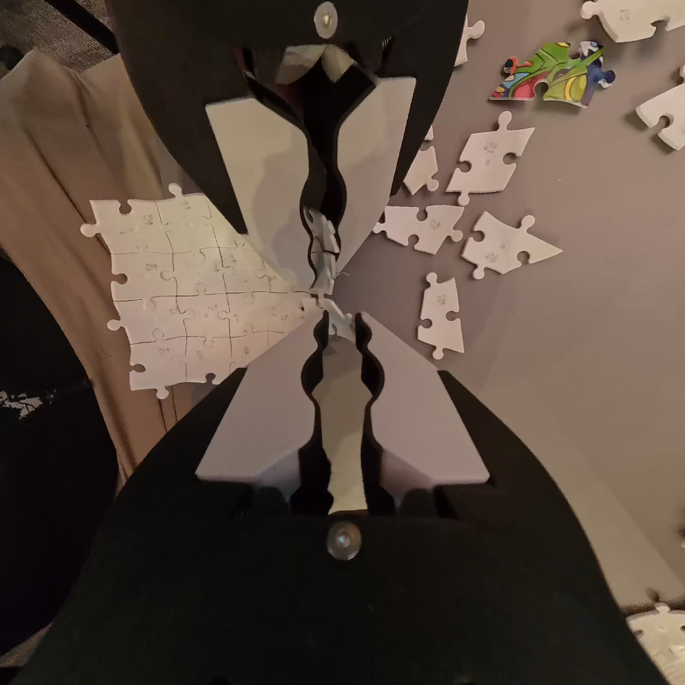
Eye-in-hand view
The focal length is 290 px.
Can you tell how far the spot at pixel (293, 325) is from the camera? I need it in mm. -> 183
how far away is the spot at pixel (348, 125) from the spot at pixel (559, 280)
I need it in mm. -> 124
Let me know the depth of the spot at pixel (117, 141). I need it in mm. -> 237
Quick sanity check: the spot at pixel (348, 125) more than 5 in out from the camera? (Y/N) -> N
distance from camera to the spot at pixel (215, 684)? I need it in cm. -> 3.6
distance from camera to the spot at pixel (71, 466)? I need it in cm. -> 22.2
